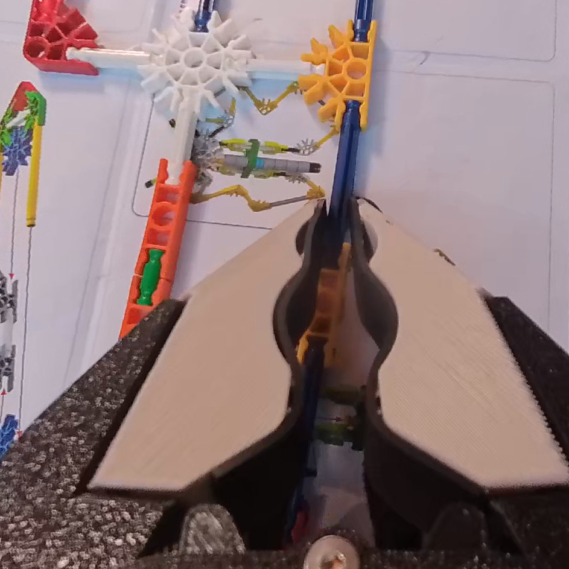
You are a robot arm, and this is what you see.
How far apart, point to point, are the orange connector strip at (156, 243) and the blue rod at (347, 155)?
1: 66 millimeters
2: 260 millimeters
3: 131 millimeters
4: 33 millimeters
1

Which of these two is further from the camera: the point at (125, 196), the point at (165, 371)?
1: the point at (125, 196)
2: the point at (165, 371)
1

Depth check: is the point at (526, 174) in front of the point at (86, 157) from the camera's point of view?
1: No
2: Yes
2

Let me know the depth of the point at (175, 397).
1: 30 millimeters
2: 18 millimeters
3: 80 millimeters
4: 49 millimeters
3

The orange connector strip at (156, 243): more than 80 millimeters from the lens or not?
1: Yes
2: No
1

